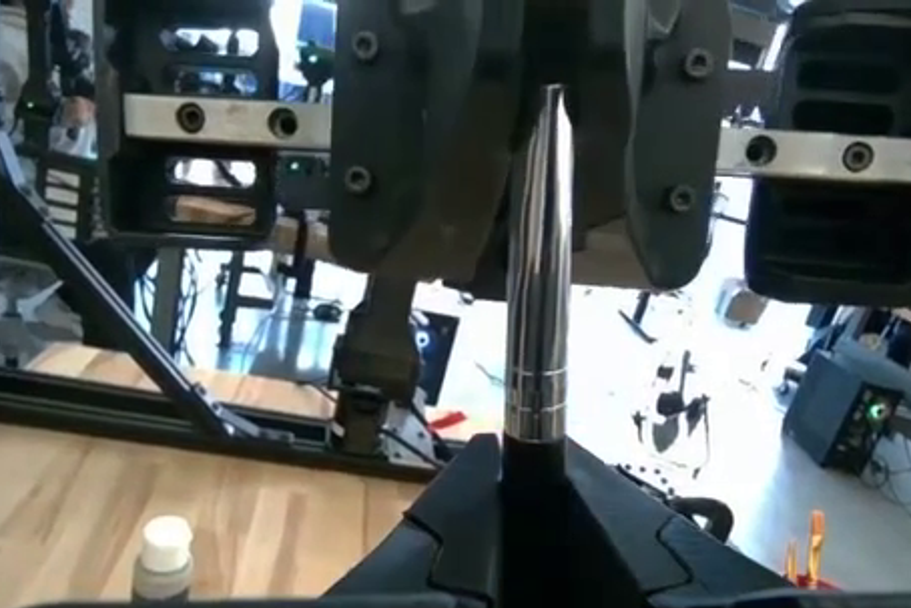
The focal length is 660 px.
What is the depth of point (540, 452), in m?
0.088
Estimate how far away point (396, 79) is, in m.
0.122
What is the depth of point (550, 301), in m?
0.085
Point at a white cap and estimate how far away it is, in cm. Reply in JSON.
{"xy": [165, 534], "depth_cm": 38.6}
